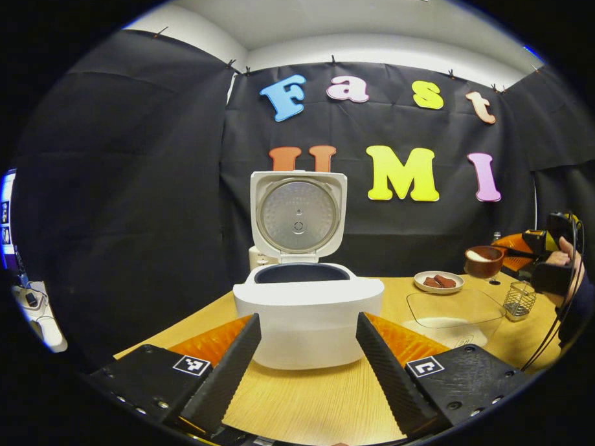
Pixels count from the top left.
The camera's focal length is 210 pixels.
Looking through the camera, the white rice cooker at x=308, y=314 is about 22 cm away.
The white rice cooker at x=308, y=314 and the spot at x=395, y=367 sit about 17 cm from each other.
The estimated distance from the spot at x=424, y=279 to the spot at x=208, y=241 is 89 cm.
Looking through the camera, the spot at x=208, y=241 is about 86 cm away.
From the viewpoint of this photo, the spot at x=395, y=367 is 6 cm away.
